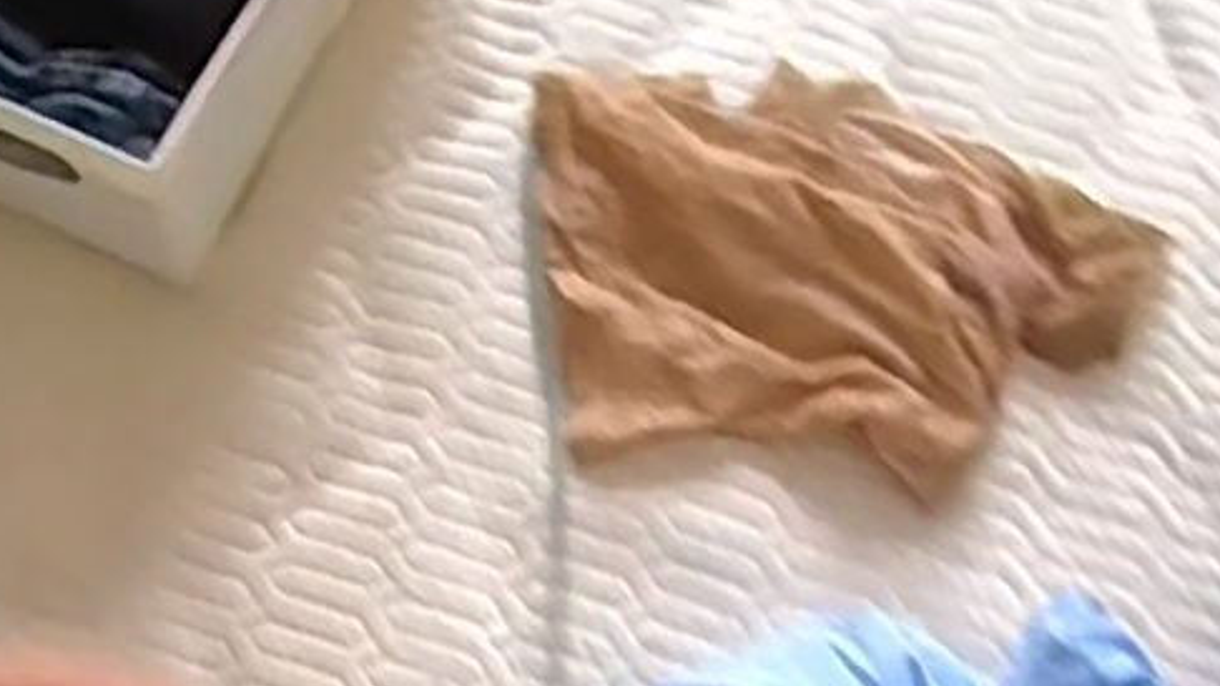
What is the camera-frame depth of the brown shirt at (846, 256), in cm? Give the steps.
Opposite edges: (533, 216), (1160, 293)
Physical size parallel to the image plane ≈ 35.0 cm
Size in pixels = √((1160 - 533)² + (293 - 216)²) = 632 px
Focal length ≈ 1580 px
Distance = focal length · physical size / size in pixels = 1580 · 35.0 / 632 = 87.5 cm
